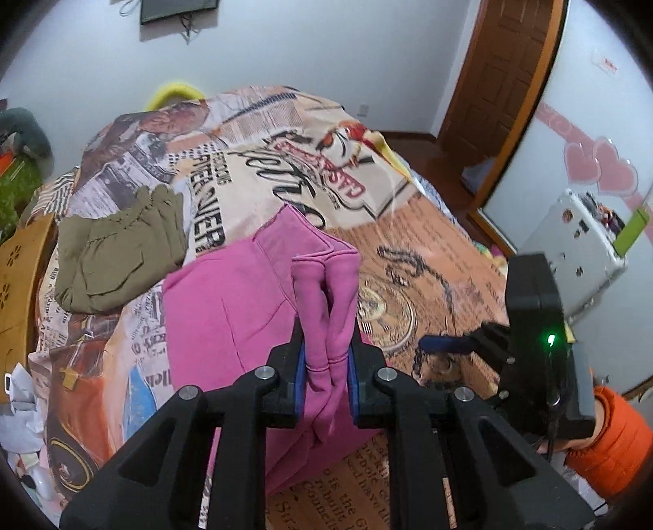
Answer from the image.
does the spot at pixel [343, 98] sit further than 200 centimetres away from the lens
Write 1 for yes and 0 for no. 0
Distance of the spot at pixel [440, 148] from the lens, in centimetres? 200.8
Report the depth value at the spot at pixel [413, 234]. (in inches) 14.9
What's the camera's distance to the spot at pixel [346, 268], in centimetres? 9.4
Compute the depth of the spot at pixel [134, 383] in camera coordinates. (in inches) 6.4
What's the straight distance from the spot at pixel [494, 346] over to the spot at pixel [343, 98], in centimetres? 177.7
